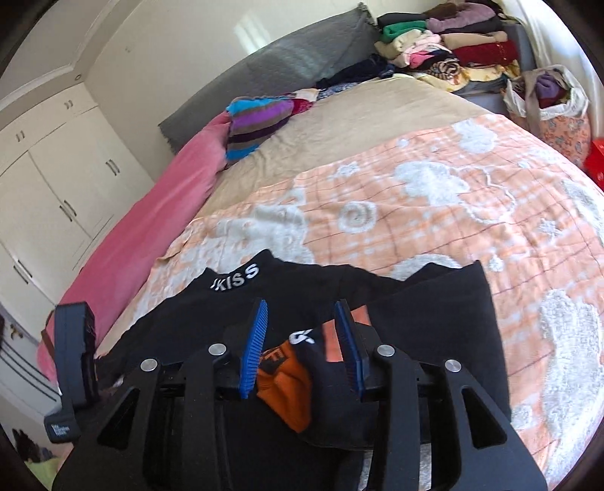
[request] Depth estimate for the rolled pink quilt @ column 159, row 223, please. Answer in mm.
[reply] 662 mm
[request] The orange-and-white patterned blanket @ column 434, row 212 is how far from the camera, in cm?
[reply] 24.5 cm
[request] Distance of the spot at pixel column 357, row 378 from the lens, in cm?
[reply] 6.7 cm
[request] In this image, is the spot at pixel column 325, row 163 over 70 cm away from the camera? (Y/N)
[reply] N
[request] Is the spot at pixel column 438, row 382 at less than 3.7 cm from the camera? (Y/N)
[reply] N
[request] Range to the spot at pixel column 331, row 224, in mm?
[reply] 334 mm
